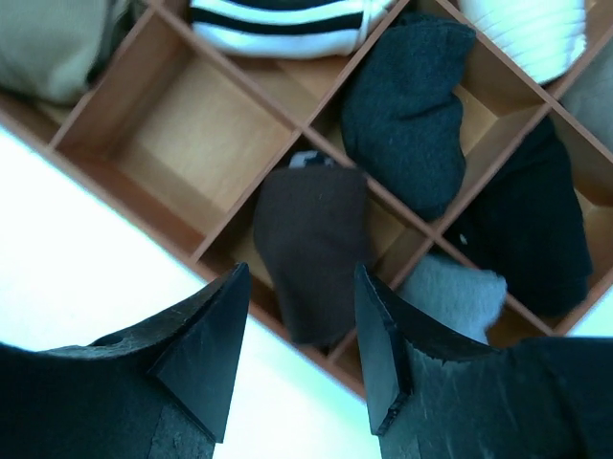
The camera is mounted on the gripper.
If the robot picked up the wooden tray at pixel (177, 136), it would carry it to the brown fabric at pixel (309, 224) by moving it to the right in the frame.
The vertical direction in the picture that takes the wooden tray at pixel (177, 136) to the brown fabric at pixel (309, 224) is down.
